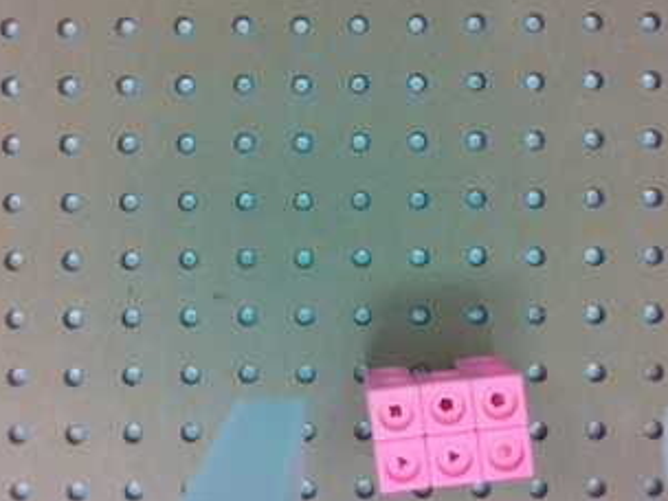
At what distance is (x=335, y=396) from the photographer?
0.299 m

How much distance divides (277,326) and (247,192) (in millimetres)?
61

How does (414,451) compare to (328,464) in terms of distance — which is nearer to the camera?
(414,451)

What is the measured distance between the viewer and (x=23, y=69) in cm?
29.7

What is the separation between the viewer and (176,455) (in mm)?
301

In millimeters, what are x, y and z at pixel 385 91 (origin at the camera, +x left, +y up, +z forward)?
(-23, 70, 296)

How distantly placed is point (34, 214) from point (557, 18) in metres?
0.244

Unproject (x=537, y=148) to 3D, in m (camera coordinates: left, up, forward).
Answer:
(-0.089, 0.045, 0.296)

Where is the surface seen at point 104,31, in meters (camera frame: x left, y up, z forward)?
(0.100, 0.096, 0.297)

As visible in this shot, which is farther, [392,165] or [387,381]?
[392,165]

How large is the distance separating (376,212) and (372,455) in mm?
108

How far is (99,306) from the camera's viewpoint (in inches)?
11.79

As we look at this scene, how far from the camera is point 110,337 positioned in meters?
0.300

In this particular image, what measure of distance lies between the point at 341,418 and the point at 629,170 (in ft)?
0.547

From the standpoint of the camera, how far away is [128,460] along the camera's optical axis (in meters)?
0.301

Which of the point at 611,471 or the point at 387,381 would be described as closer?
the point at 387,381

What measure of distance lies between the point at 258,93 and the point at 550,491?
21.7 centimetres

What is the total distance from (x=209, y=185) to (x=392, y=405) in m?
0.123

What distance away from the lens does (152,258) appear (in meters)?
0.299

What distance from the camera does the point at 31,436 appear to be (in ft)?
0.989

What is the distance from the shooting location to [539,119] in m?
0.296
